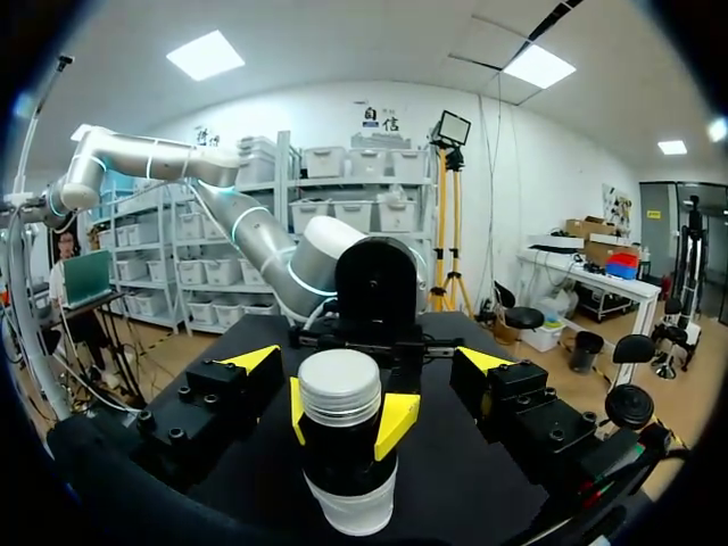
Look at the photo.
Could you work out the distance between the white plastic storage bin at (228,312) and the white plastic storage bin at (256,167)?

From the white plastic storage bin at (228,312) to the white plastic storage bin at (256,167) it is 113.6 cm.

